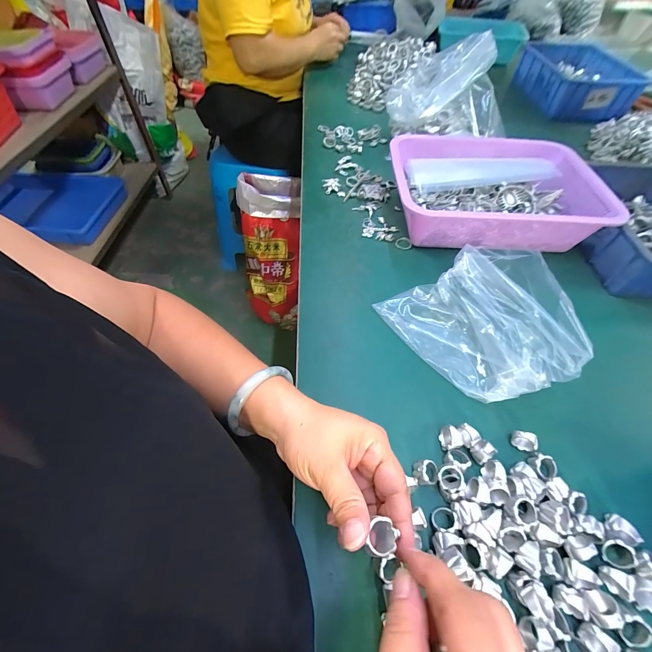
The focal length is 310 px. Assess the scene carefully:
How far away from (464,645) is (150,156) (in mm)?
1927

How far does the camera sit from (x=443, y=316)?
1.251ft

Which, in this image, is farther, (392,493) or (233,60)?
(233,60)

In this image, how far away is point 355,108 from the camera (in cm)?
78.9

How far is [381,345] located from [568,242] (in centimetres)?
32.9

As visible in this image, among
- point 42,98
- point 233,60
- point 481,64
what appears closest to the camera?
point 481,64

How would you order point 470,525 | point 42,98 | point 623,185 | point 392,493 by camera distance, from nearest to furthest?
point 392,493, point 470,525, point 623,185, point 42,98

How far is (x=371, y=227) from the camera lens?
0.492 metres

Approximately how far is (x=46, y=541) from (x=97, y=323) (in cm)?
10.5

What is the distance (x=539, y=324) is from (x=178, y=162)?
1911 mm

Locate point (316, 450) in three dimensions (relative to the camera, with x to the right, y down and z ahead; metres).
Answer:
(-0.007, 0.086, 0.210)

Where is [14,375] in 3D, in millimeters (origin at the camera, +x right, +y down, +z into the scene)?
(-132, 21, 130)

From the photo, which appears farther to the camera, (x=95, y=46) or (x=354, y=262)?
(x=95, y=46)

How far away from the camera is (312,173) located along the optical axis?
586 millimetres

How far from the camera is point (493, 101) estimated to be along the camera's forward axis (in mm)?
637

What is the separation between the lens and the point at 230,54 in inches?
32.42

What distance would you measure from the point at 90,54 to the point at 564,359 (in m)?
1.626

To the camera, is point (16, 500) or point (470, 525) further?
point (470, 525)

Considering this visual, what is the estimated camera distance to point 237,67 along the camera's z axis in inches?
33.57

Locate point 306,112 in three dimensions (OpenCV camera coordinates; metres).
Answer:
(-0.046, -0.505, 0.722)

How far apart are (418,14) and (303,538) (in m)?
1.549

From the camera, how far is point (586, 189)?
44.8 cm

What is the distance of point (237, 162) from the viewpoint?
104.5 centimetres
